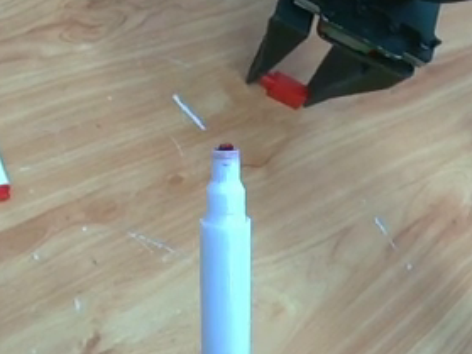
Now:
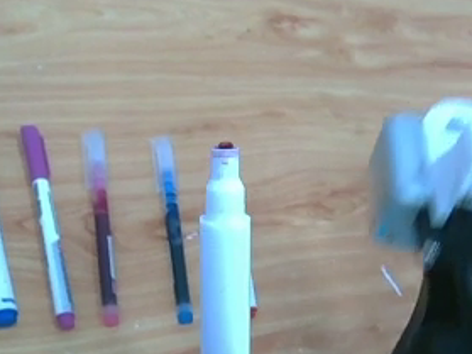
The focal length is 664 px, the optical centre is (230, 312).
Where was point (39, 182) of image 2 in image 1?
out of view
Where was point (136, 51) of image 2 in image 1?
out of view
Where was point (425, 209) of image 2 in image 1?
moved
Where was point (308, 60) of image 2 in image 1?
out of view
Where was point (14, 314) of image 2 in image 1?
out of view
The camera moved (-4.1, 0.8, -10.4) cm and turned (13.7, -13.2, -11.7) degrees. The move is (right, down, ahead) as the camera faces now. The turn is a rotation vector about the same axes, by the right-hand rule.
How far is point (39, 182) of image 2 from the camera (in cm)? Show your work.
In image 1: out of view, so can't triangulate
Estimated depth ≈ 41.2 cm
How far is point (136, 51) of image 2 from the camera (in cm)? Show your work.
In image 1: out of view, so can't triangulate
Estimated depth ≈ 50.5 cm
